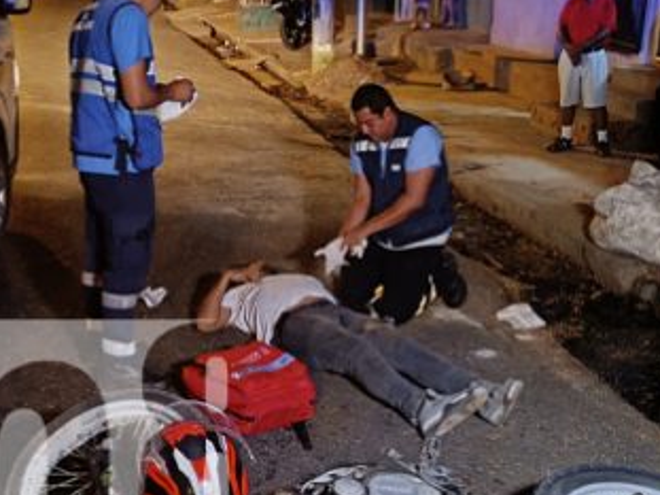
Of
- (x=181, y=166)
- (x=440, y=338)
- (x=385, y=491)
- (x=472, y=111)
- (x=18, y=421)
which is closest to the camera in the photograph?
(x=385, y=491)

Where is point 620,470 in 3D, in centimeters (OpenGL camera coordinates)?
(92, -71, -358)

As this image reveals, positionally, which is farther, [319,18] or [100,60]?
[319,18]

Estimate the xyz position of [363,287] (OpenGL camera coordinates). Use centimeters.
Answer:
(17, -21, -583)

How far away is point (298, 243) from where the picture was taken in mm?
7525

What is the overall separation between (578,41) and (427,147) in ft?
17.9

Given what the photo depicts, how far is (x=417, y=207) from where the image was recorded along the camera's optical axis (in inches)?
212

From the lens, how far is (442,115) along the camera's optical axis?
1230 centimetres

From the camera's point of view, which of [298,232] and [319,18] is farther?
[319,18]

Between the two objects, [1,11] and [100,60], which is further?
[1,11]

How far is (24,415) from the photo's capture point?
470cm

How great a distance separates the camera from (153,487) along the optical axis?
3.01 m

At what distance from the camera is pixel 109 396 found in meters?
3.53

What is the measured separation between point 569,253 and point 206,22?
18.6 metres

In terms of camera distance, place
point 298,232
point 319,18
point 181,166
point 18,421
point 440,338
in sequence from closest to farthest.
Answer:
point 18,421 → point 440,338 → point 298,232 → point 181,166 → point 319,18

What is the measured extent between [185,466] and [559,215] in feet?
17.7

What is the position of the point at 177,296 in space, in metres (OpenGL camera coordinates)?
(-0.88, -0.28, -6.32)

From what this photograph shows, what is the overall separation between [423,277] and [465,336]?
46cm

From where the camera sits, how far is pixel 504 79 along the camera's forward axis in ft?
46.3

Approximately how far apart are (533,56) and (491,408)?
33.7 ft

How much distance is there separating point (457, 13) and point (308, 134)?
6.94 metres

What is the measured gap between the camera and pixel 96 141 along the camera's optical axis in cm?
475

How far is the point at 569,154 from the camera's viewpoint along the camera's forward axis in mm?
10265
